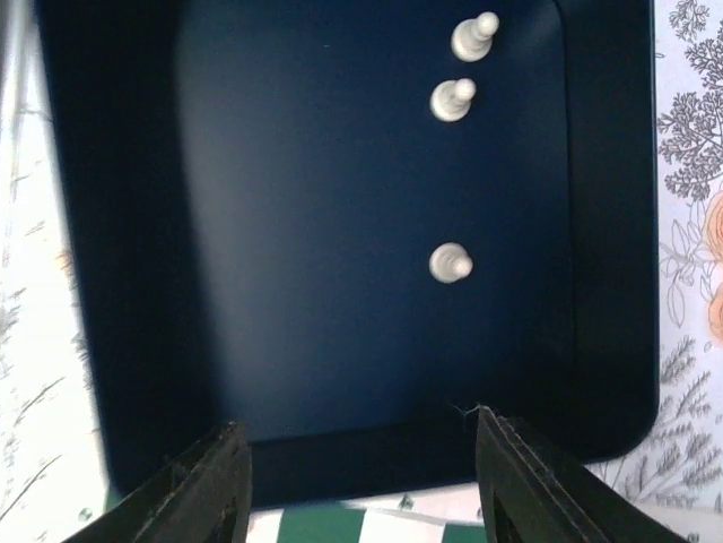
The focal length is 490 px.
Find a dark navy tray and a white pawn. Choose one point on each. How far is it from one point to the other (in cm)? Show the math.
Dark navy tray: at (273, 181), depth ~ 19.7 cm
White pawn: at (473, 33), depth ~ 18.6 cm
Gap in the image plane ~ 9.7 cm
Depth gap = 19.7 - 18.6 = 1.1 cm
Total distance = sqrt(gap in the image plane**2 + depth gap**2) = sqrt(9.7**2 + 1.1**2) = 9.8 cm
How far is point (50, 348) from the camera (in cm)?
19.5
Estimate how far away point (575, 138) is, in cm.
20.2
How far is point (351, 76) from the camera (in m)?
0.195
